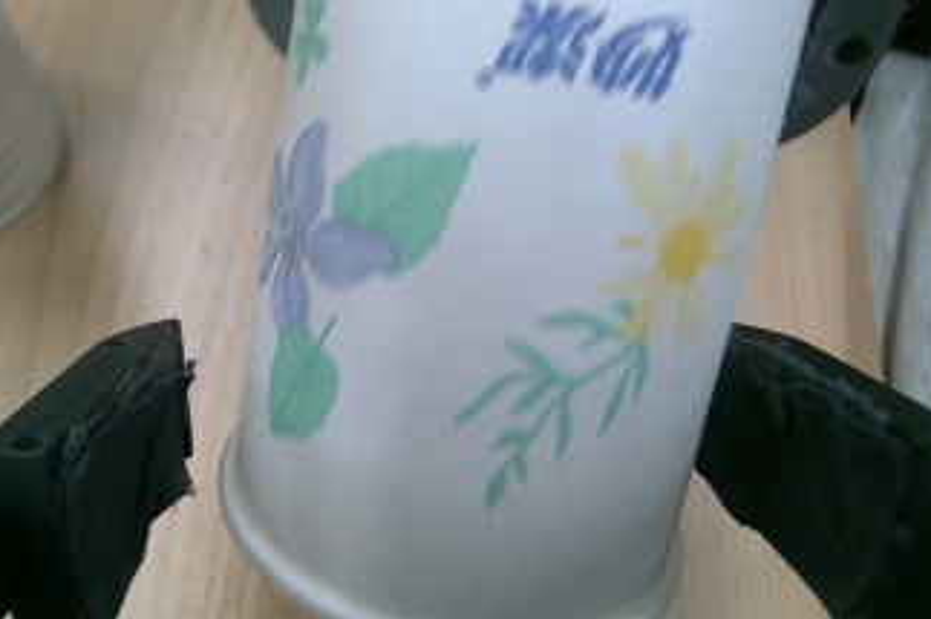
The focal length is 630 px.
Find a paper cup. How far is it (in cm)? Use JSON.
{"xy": [528, 145], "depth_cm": 5.7}
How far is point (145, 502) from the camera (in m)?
0.079
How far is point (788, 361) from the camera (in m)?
0.078
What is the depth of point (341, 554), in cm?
7.5
